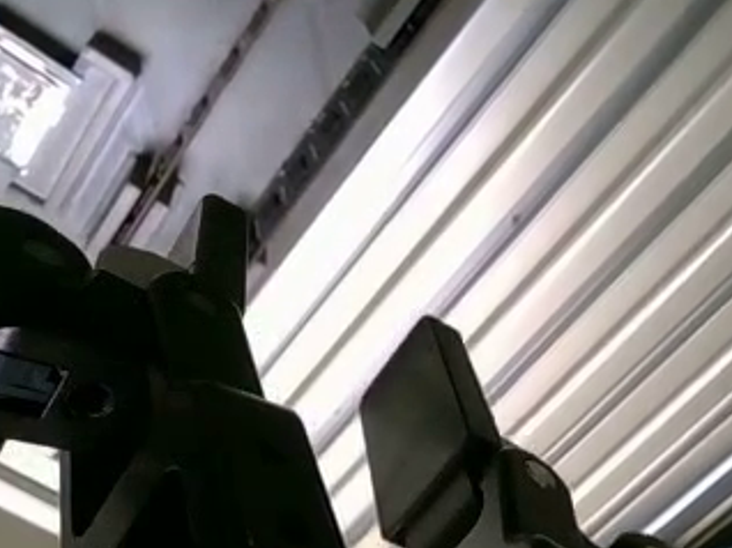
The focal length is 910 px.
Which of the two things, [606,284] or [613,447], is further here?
[613,447]

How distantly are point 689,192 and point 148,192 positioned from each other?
17.9cm

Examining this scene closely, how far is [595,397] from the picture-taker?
0.35 m

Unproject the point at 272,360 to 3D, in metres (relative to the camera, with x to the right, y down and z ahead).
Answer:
(-0.035, 0.032, 0.334)

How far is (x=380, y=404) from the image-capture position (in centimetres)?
15.2

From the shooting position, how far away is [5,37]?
0.851 ft

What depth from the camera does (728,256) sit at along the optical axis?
0.33 m

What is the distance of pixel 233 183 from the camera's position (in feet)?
0.97

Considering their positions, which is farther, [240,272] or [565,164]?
[565,164]

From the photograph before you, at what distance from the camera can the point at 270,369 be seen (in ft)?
1.10

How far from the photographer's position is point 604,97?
0.989ft

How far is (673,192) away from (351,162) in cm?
10.9

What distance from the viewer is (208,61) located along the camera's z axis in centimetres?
27.8

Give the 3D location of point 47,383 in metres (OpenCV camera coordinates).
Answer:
(-0.035, 0.012, 0.098)

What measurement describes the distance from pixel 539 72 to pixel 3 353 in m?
0.23

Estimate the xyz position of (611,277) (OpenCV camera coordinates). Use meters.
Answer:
(0.085, 0.002, 0.330)

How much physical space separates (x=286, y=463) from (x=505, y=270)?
0.801ft

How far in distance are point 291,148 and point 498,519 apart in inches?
7.82

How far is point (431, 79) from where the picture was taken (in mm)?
293

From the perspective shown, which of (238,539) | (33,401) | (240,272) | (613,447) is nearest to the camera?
(238,539)

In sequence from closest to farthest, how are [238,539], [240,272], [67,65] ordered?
[238,539]
[240,272]
[67,65]

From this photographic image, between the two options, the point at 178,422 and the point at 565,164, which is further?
the point at 565,164

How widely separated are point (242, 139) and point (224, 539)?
0.23 metres
